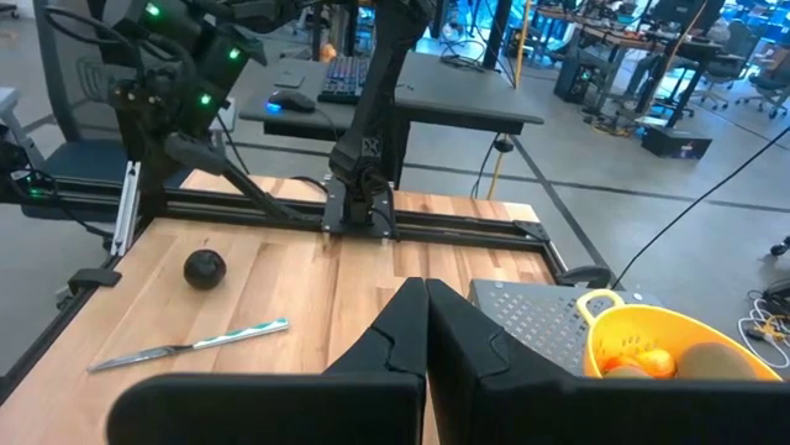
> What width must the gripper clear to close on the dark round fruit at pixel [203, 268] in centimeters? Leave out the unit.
5.7
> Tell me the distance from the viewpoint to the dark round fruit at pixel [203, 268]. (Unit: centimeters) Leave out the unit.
57.3
